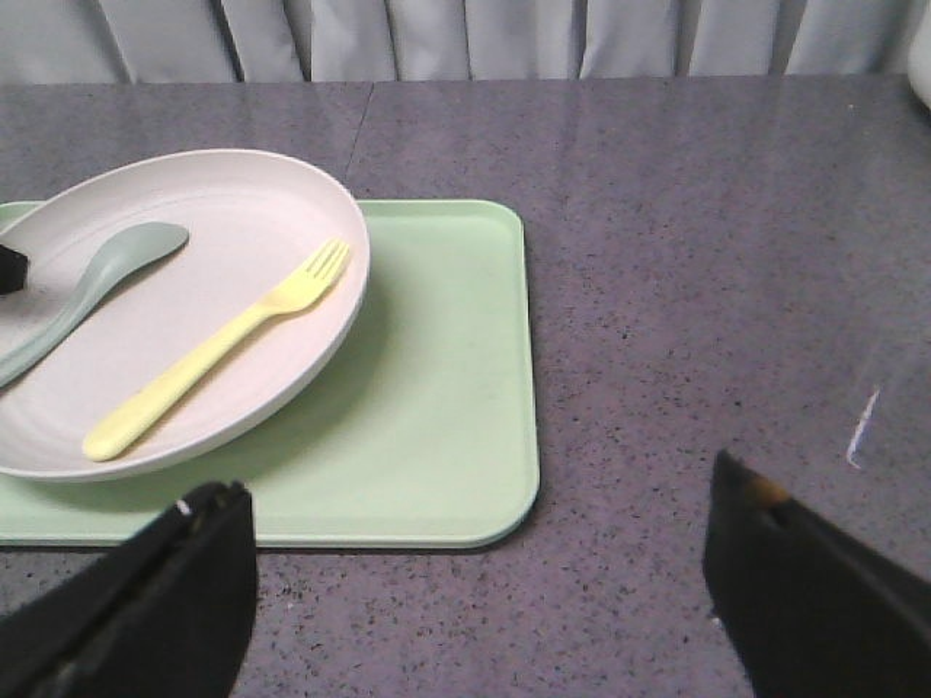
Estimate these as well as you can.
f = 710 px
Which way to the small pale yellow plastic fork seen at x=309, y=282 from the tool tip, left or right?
Left.
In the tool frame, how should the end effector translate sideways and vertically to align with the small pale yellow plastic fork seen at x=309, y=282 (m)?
Left: 0.096 metres / down: 0.051 metres.
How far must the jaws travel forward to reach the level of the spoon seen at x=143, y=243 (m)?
About 0.340 metres.
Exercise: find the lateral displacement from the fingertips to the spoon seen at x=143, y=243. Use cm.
Left: 20.3 centimetres.
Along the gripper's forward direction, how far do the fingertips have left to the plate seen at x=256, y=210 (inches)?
About 14.1 inches.
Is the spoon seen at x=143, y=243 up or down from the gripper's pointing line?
Down.
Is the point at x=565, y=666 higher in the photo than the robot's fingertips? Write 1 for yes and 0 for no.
0.
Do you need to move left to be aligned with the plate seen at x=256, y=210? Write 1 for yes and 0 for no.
1
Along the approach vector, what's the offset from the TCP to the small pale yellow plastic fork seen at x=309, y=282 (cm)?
About 31.1 centimetres.
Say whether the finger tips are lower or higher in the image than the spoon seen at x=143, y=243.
Lower.
